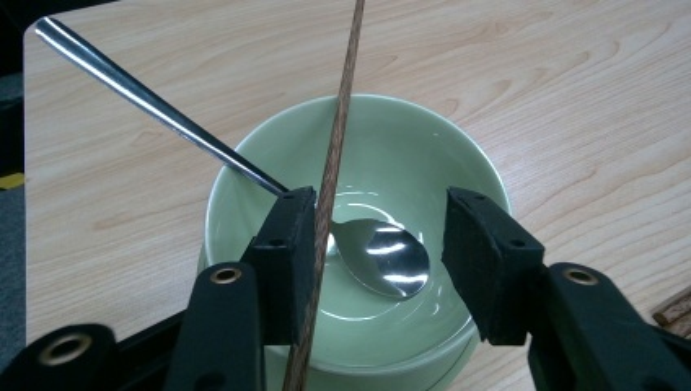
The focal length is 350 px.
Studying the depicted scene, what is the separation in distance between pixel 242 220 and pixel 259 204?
0.60 inches

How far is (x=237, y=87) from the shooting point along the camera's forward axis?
0.881ft

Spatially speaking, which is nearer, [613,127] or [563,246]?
[563,246]

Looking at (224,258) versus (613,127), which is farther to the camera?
(613,127)

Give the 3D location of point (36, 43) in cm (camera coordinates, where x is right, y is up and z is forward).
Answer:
(-25.6, 12.6, 29.1)

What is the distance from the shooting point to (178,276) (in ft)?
0.636

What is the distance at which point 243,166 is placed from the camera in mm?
149

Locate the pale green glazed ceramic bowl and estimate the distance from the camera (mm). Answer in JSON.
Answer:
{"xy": [457, 171], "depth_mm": 165}

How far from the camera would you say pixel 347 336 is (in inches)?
6.51

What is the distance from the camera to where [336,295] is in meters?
0.178

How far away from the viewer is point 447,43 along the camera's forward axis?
299mm

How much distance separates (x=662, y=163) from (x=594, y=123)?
1.94 inches

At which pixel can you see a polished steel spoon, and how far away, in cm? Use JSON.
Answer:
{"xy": [383, 254], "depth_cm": 16.6}

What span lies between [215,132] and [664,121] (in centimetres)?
32.4

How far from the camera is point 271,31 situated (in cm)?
30.3

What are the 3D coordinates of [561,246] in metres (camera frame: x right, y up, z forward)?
(0.128, -0.030, 0.206)

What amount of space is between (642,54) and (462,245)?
0.328 m

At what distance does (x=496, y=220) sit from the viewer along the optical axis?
8.3cm
